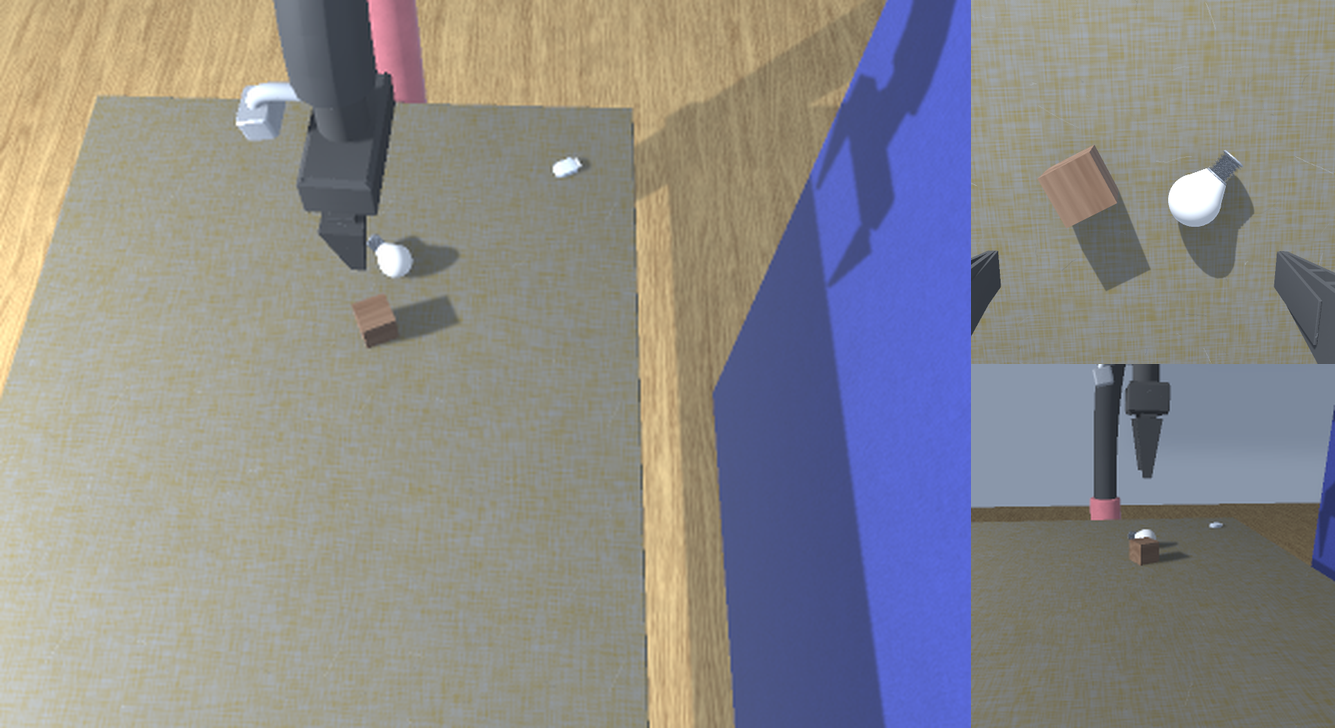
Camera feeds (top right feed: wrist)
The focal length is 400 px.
the bulb near (1201, 192) distance from lens: 0.251 m.
the block near (1079, 186) depth value: 0.242 m.
the bulb near (1201, 192) to the block near (1079, 186) straight line: 0.075 m.
dist point (1201, 301) to point (1327, 160): 0.138 m.
point (1329, 222)–point (1082, 138) distance: 0.188 m.
